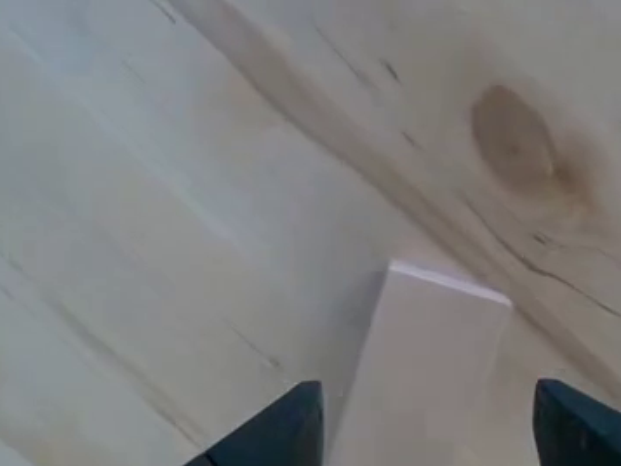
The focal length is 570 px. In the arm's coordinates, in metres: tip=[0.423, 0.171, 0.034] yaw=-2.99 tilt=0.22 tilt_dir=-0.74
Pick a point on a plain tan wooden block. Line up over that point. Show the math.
Plain tan wooden block: at (430, 348)
Spot straight below the gripper: (441, 367)
Offset right in the picture ≈ -0.002 m
Offset up in the picture ≈ 0.004 m
Picture right, in the arm's axes = (cos(yaw), sin(yaw)) = (cos(-2.99), sin(-2.99)) = (-0.989, -0.151)
Picture up, in the arm's axes = (-sin(yaw), cos(yaw)) = (0.151, -0.989)
Move = offset right · picture right + offset up · picture up = -0.002 · (-0.989, -0.151) + 0.004 · (0.151, -0.989) = (0.003, -0.004) m
Target = tip + move = (0.423, 0.171) + (0.003, -0.004) = (0.426, 0.167) m
Distance to move = √(0.003² + (-0.004)²) = 0.005 m
Lined up already (within 0.02 m)? 0.005 < 0.02, so yes
